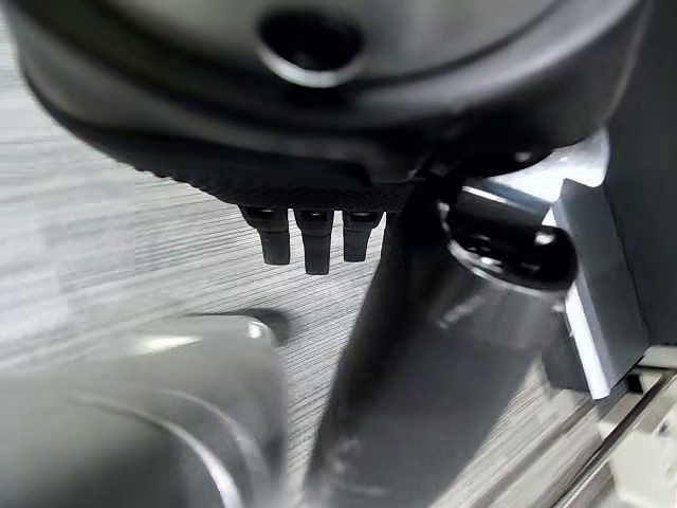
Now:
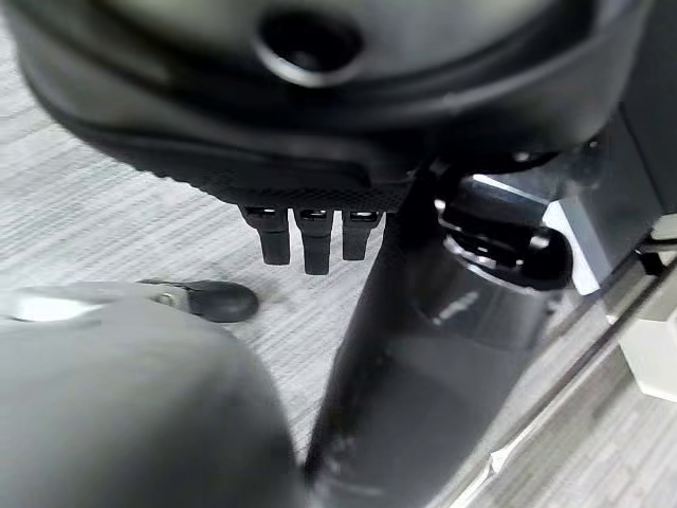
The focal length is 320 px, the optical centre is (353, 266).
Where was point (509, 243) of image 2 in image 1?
on the gripper
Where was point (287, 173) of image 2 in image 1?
on the gripper
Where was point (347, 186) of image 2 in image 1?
on the gripper
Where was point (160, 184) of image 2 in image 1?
hidden
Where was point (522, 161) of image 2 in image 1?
on the gripper
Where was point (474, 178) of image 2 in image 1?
moved
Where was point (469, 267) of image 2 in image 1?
moved
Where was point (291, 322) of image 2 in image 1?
hidden
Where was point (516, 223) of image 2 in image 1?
on the gripper
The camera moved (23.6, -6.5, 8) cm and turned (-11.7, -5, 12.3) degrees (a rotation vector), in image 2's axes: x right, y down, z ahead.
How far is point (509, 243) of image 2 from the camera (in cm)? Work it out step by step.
Same point in image 1: it moves with the camera, so can't triangulate
Depth ≈ 6.5 cm
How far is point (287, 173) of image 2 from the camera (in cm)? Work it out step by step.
Same point in image 1: it moves with the camera, so can't triangulate
Depth ≈ 6.7 cm
